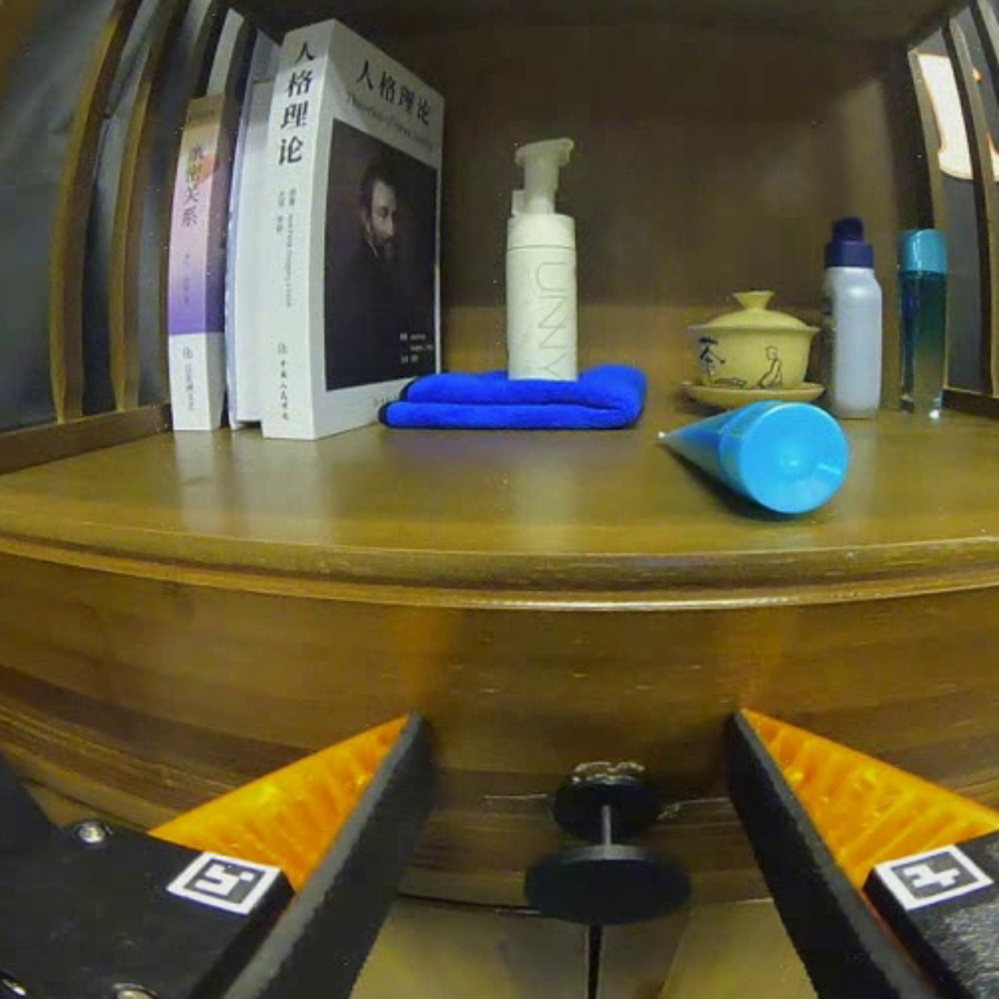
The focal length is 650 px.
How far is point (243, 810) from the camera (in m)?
0.090
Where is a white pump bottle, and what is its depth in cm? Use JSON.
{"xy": [542, 265], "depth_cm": 37.4}
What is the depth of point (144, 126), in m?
0.268
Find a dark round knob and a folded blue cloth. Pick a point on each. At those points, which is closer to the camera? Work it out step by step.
Dark round knob: pixel (607, 852), depth ~ 10.4 cm
Folded blue cloth: pixel (518, 399), depth ~ 34.4 cm
Depths: 10.4 < 34.4
Closer: dark round knob
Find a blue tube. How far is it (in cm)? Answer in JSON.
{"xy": [767, 454], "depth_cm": 16.7}
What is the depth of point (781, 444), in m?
0.166
